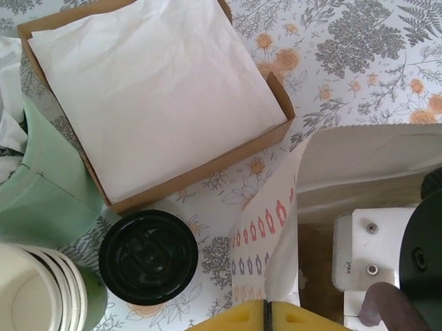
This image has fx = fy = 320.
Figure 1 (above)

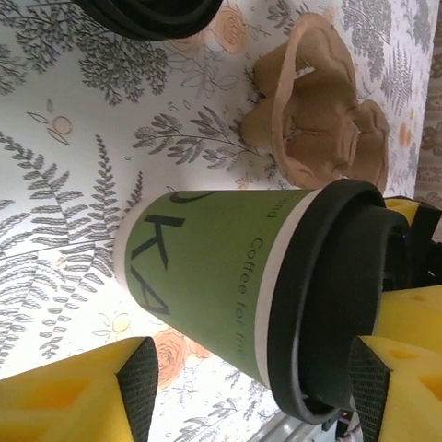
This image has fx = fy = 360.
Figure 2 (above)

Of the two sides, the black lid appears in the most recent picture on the right.
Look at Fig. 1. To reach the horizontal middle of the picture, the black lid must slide right.
